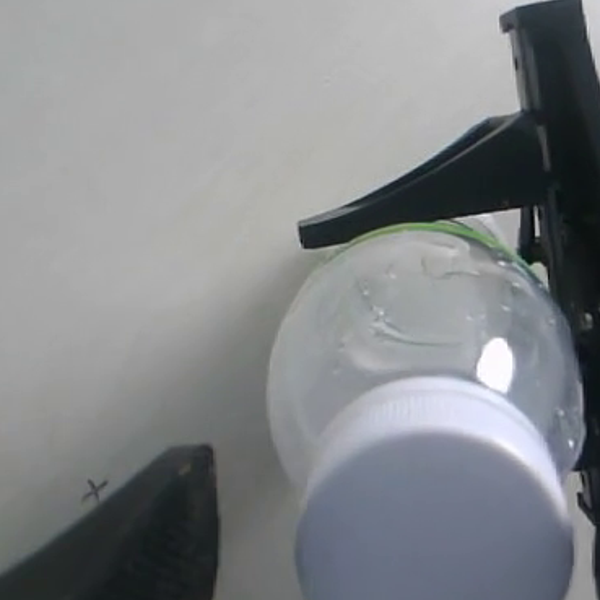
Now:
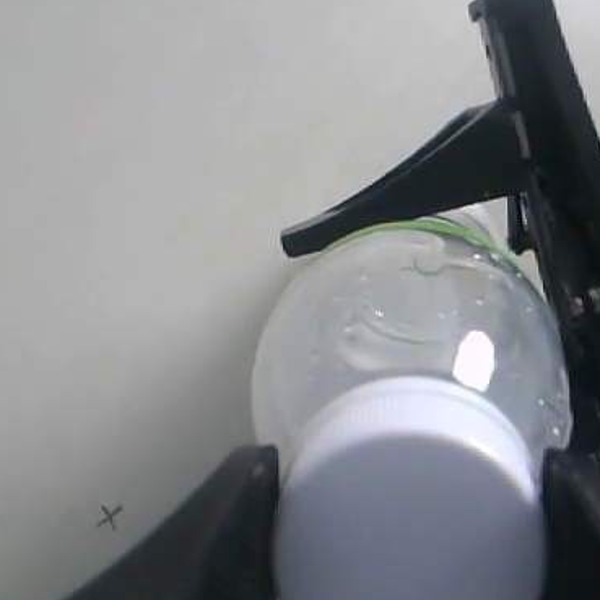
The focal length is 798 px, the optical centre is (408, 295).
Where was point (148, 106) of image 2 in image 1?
[170, 85]
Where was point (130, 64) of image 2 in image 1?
[156, 42]
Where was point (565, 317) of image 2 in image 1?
[575, 332]
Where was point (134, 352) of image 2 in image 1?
[134, 329]
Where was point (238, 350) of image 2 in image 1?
[238, 337]
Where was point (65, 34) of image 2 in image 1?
[93, 6]
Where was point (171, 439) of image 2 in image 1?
[164, 420]
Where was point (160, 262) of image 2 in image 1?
[168, 242]
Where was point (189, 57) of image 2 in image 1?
[214, 40]
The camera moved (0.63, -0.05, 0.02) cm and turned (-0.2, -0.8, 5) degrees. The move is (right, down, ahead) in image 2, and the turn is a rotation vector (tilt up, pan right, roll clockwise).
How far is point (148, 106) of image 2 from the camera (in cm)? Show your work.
Match in image 1: (170, 85)
Lens distortion: small
With the camera's turn undone = (170, 85) rotated by (0.2, 0.8, -5) degrees = (164, 104)
Parallax in x = 164 - 148 = 16 px
Pixels from centre = 164 - 408 = -244 px
Depth = (focal length * move right - pixels from centre * move ahead) / parallax = (798 * 0.63 - (-244) * 0.02) / 16 = (502.74 - (-4.88)) / 16 = 507.62 / 16 = 31.7 cm
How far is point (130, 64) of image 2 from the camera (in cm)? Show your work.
Match in image 1: (156, 42)
Lens distortion: small
With the camera's turn undone = (156, 42) rotated by (0.2, 0.8, -5) degrees = (147, 62)
Parallax in x = 147 - 130 = 17 px
Pixels from centre = 147 - 408 = -261 px
Depth = (focal length * move right - pixels from centre * move ahead) / parallax = (798 * 0.63 - (-261) * 0.02) / 17 = (502.74 - (-5.22)) / 17 = 507.96 / 17 = 29.9 cm
